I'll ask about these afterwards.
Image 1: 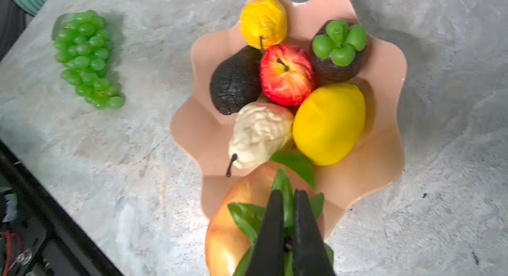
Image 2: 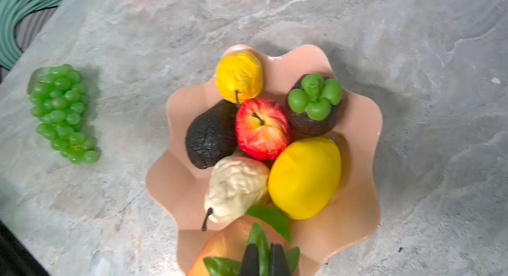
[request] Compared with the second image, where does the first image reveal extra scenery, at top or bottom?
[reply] Bottom
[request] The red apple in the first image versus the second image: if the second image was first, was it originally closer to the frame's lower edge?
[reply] Yes
